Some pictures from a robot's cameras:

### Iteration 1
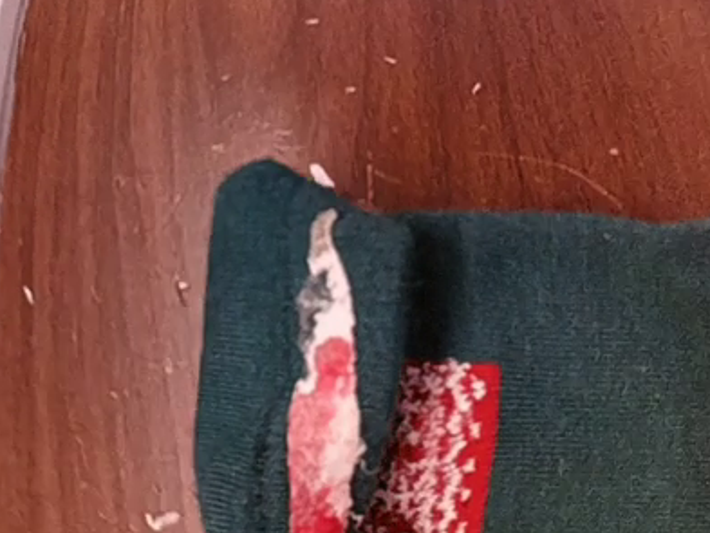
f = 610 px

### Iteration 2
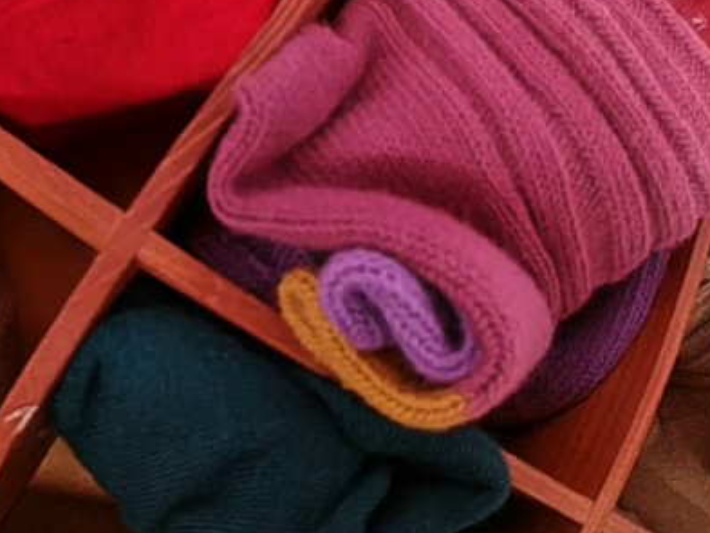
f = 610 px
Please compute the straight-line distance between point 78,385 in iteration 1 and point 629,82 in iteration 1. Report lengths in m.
0.130 m
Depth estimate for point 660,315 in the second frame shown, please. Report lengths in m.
0.101 m
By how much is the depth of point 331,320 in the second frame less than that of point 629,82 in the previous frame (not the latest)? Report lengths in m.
0.039 m
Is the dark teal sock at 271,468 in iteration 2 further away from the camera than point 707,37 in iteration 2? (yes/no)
no
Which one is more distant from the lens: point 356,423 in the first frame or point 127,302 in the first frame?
point 127,302 in the first frame
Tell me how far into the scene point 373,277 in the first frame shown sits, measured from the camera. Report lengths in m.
0.081 m
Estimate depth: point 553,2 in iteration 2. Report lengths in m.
0.084 m
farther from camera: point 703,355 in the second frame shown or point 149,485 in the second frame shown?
point 703,355 in the second frame shown
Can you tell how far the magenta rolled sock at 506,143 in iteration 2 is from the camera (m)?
0.082 m
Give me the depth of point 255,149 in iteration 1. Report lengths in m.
0.126 m
